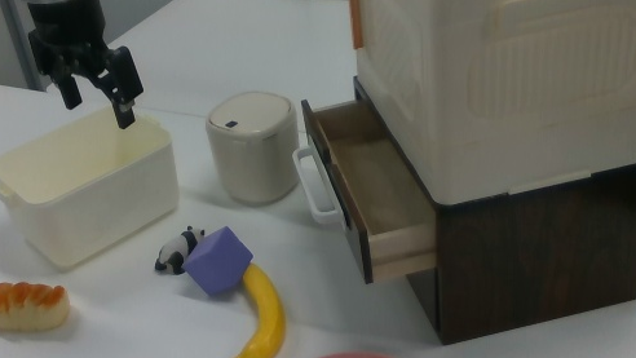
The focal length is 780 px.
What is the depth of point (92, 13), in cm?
84.9
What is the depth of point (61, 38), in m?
0.844
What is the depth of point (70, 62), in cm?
90.1
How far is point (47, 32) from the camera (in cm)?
84.5
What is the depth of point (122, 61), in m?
0.860
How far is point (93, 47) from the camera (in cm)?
86.3
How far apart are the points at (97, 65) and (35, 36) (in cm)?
9.7
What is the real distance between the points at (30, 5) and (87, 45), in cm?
7.2
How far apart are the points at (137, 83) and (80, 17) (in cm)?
9.5
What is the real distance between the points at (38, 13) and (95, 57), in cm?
7.5
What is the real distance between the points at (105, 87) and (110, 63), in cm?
4.1
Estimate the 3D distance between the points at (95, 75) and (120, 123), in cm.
6.5
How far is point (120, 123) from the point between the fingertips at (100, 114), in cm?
5.1
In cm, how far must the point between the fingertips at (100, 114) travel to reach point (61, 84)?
5.9
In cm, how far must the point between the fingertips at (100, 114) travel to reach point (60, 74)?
6.8
